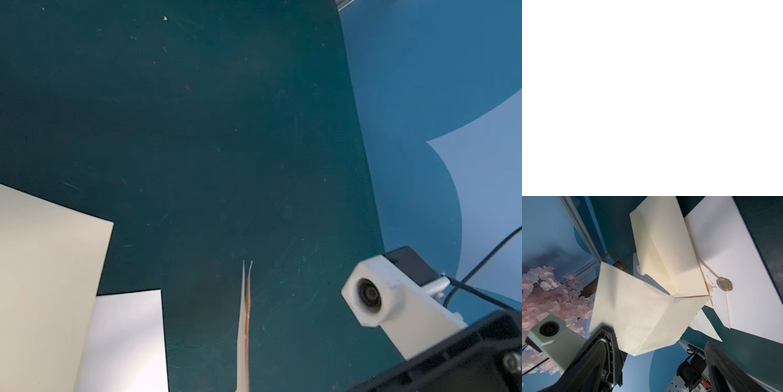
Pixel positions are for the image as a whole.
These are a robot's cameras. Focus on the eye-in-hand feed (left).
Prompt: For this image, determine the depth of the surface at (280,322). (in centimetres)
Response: 34.1 cm

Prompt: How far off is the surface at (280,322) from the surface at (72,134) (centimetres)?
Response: 24.1 cm

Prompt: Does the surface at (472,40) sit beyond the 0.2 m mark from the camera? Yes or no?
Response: Yes

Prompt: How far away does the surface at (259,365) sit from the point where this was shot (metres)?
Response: 0.309 m

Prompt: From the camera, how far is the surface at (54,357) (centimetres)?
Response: 19.1 cm

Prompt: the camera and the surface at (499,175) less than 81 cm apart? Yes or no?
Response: Yes

